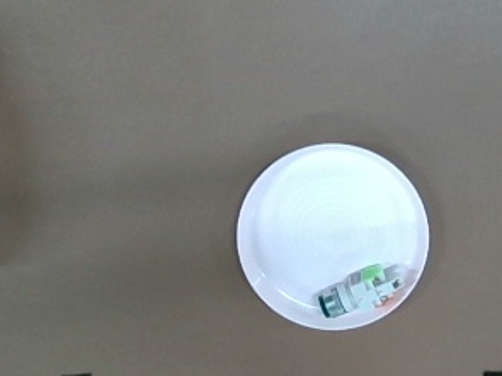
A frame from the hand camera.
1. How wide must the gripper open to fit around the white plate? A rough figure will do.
18 centimetres
